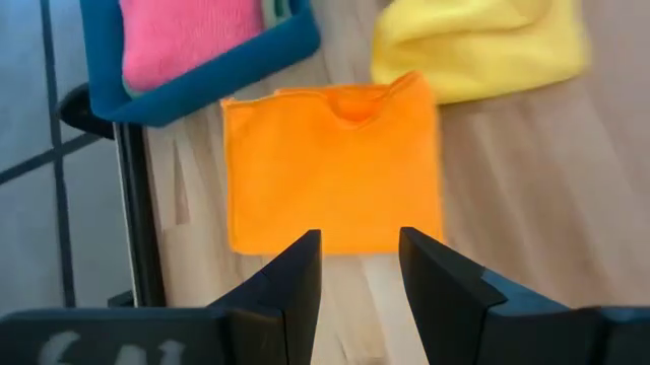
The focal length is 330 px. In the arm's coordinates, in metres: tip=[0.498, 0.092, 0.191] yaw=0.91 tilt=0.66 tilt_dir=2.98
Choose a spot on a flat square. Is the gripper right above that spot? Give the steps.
Flat square: at (335, 173)
Spot straight below the gripper: (418, 253)
Gap right in the image: about -0.066 m
Gap up in the image: about 0.072 m
Image right, in the arm's axes = (cos(yaw), sin(yaw)) = (cos(0.91), sin(0.91)) = (0.614, 0.790)
Image up, in the arm's axes = (-sin(yaw), cos(yaw)) = (-0.790, 0.614)
Move = gap right * image right + gap up * image up = -0.066 * (0.614, 0.790) + 0.072 * (-0.790, 0.614) = (-0.097, -0.008) m
Goal = tip + move = (0.498, 0.092) + (-0.097, -0.008) = (0.401, 0.084) m
Length of the move = sqrt((-0.097)^2 + (-0.008)^2) = 0.097 m
Lined up (within 0.02 m)? 0.097 >= 0.02, so no
